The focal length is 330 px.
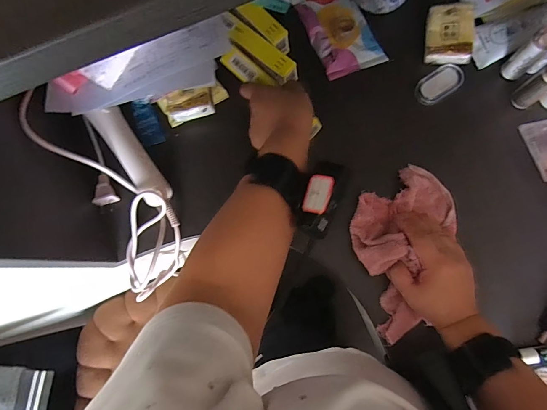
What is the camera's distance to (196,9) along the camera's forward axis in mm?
148

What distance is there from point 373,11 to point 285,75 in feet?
0.542

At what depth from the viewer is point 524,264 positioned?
416 millimetres

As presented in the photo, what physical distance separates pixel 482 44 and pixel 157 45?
1.402ft

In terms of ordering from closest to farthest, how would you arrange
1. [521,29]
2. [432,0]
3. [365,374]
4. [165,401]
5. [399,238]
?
[165,401]
[365,374]
[399,238]
[521,29]
[432,0]

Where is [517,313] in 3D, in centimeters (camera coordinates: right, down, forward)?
(31.6, 14.1, 41.5)

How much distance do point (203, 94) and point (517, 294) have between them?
485mm

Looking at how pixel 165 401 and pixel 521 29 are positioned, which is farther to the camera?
pixel 521 29

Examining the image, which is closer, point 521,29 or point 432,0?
point 521,29

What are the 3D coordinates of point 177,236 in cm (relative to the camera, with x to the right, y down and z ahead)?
(-12.1, 4.0, 42.9)

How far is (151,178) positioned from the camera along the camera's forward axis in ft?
1.412

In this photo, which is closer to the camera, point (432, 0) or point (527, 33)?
point (527, 33)

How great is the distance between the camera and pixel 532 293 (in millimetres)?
405

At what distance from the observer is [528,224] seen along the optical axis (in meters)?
0.419

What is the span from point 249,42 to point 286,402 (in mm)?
415

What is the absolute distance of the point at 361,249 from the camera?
1.317 feet

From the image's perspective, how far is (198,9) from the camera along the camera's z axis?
148mm

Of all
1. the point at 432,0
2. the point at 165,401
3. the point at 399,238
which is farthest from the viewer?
the point at 432,0

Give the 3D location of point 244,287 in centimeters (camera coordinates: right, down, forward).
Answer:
(-2.2, 6.5, 26.2)

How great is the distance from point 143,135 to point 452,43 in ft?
1.425

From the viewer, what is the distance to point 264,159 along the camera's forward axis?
0.325 metres

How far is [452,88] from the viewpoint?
444 millimetres

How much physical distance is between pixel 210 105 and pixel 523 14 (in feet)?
1.462
